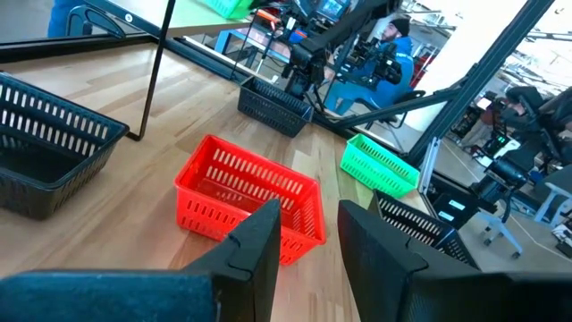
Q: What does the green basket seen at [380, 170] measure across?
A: 145 mm
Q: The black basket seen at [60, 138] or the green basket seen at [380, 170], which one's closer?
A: The black basket
